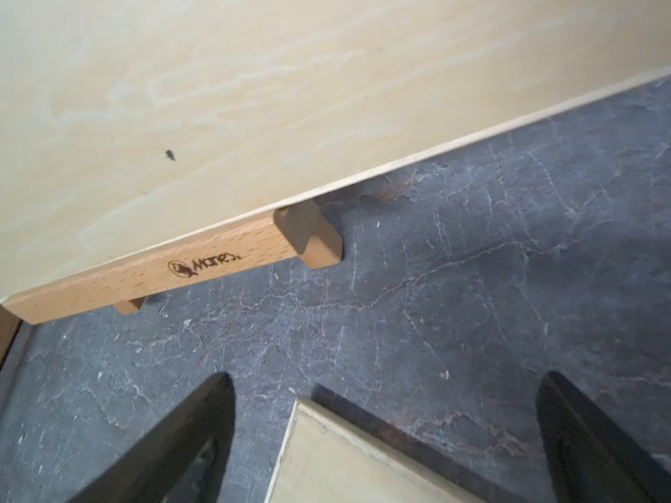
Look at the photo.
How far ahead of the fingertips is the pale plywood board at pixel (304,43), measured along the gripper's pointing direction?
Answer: 4.9 cm.
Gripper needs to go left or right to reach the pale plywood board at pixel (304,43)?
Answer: Left.
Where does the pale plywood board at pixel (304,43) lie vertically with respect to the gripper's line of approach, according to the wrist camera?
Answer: Up: 8.1 cm.
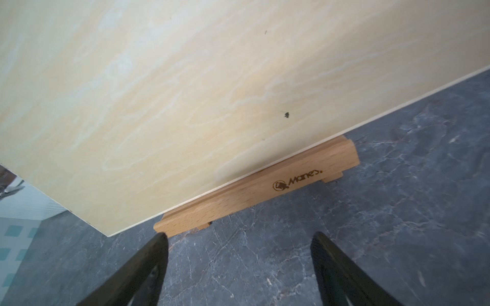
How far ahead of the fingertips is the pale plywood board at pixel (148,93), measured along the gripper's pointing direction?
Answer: 7.1 cm.
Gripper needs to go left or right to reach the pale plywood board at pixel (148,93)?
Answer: Left.
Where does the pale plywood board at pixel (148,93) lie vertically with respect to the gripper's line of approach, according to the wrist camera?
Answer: Up: 6.5 cm.
